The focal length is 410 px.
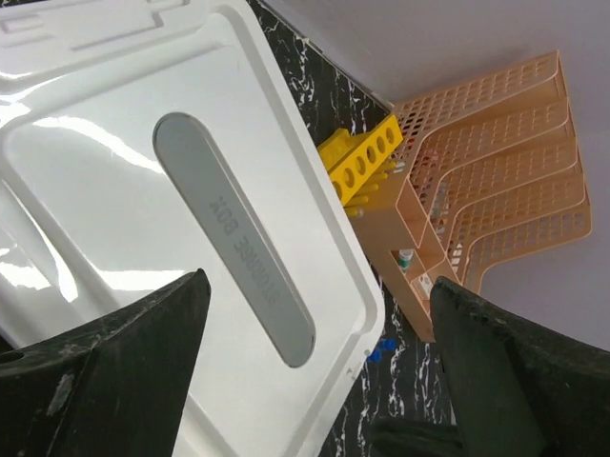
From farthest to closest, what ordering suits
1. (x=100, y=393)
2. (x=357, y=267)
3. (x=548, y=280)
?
(x=548, y=280)
(x=357, y=267)
(x=100, y=393)

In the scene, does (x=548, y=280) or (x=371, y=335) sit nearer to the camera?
(x=371, y=335)

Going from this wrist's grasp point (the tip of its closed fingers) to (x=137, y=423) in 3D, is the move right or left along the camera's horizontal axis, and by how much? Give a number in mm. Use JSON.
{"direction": "left", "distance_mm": 43}

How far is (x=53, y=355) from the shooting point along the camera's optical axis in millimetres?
79

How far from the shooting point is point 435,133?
76.3 centimetres

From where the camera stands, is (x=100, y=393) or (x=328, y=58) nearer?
(x=100, y=393)

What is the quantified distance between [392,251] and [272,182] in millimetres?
389

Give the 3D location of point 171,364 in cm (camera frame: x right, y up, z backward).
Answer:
(-3.7, -3.8, -11.6)

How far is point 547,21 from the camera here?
57.9 centimetres

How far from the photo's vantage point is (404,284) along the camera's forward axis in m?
0.643

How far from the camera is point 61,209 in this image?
161 mm

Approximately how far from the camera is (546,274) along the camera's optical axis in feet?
2.583

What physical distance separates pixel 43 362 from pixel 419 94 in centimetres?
76.6

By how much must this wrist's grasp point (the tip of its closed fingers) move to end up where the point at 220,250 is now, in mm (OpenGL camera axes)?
(-49, 8, -71)

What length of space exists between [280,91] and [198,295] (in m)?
0.176

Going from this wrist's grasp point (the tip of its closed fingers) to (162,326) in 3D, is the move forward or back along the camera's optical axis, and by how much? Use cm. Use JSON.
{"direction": "back", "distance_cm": 3.9}

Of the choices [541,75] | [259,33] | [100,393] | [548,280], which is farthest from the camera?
[548,280]

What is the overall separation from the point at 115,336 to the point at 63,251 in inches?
3.47

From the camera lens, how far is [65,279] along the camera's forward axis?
0.159 m

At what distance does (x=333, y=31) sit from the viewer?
598mm

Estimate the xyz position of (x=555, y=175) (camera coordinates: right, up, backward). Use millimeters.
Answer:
(442, 94, -705)

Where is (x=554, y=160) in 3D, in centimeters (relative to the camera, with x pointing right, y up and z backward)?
(41.6, 11.4, -66.5)

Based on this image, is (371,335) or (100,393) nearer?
(100,393)

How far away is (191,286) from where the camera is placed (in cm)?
13.3

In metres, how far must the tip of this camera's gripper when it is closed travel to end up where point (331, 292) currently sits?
0.149

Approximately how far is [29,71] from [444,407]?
0.846 meters

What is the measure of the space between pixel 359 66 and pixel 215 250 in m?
0.542
